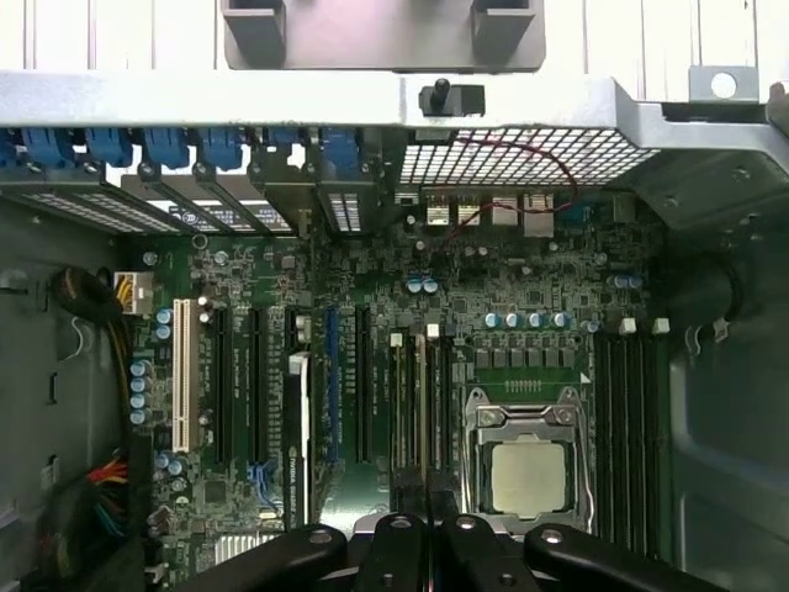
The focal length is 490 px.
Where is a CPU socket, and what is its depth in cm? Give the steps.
Pixel: (530, 474)
Edge pixels: (462, 463), (587, 457)
Size in the image = √((587 - 462)² + (463 - 457)²) = 125 px
Actual size ≈ 7.5 cm
Depth = focal length · actual size / size in the image = 490 · 7.5 / 125 = 29.4 cm
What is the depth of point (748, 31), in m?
0.33
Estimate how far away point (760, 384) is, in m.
0.23
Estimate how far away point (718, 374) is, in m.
0.26
